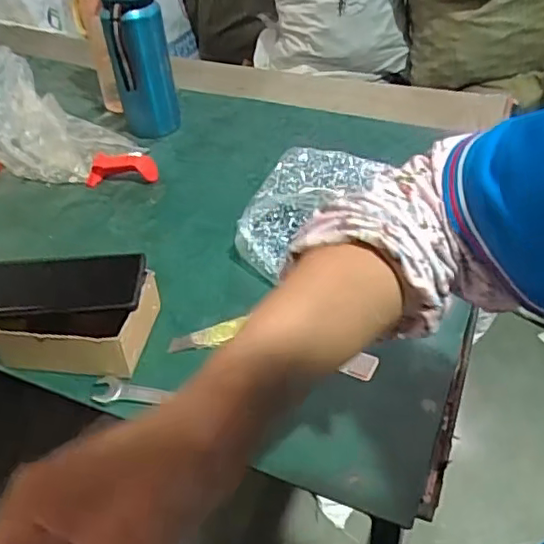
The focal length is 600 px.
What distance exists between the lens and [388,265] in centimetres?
32.2

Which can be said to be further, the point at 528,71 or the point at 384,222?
the point at 528,71

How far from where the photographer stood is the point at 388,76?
1.905 m

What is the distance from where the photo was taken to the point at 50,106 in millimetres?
792

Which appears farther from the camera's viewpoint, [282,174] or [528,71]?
[528,71]

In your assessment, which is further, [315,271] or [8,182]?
[8,182]

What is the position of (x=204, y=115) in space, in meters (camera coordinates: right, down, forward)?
(-0.103, -0.239, 0.913)

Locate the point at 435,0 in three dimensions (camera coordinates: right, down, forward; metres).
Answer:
(0.406, -0.674, 1.452)

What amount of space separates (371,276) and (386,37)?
64.52 inches

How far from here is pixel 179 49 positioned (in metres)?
1.760

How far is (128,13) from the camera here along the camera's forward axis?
0.680 metres

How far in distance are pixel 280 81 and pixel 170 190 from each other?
0.345 meters

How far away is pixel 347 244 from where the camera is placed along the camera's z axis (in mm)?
318

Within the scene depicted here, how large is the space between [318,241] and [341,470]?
23.2 centimetres

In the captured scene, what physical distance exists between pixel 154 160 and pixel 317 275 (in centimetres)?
54.6

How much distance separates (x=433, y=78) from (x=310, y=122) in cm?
92.9

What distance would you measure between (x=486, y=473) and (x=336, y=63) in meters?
1.225

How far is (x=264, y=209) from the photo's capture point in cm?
71.2

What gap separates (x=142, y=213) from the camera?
2.428 feet

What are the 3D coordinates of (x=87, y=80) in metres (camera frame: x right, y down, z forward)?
(-0.279, -0.289, 0.909)

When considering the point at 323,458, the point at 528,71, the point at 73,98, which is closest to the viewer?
the point at 323,458

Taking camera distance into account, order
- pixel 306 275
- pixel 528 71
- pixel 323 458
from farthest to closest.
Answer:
pixel 528 71
pixel 323 458
pixel 306 275

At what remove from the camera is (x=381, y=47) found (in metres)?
1.793
